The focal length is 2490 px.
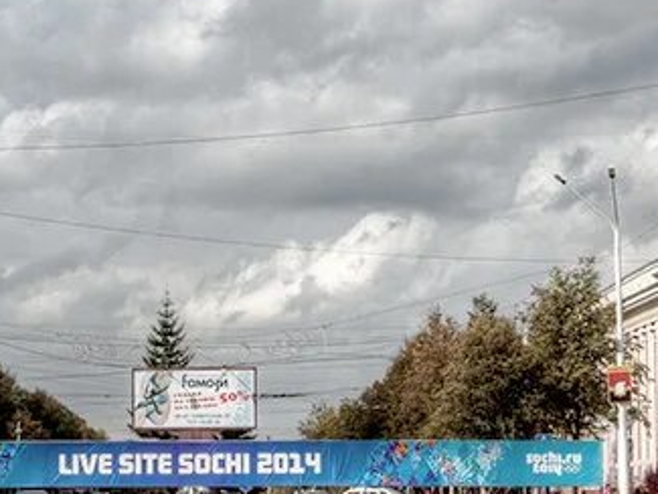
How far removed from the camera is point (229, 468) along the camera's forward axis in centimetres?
6159

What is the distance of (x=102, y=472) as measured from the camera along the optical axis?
6109 centimetres

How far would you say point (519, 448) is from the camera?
60748 millimetres

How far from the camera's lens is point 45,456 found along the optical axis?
61.3 m

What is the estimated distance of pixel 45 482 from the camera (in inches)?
2409

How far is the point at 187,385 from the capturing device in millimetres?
75850

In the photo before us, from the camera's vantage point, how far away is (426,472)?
60873 millimetres
